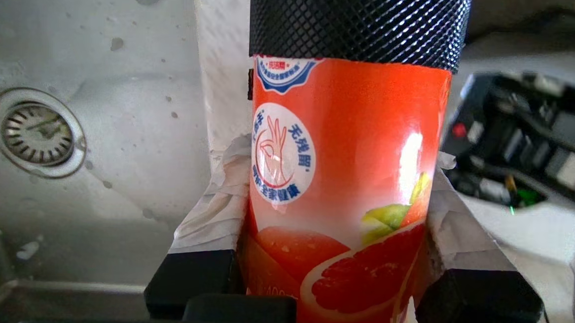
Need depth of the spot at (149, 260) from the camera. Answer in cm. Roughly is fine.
Roughly 46 centimeters.
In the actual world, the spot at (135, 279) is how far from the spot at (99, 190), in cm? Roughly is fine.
Straight line: 15 centimeters.
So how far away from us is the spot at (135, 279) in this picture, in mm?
473 millimeters or so.
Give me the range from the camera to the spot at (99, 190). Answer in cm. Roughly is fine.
Estimated at 42 centimeters.
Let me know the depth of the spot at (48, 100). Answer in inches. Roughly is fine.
15 inches.
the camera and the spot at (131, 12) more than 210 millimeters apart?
yes
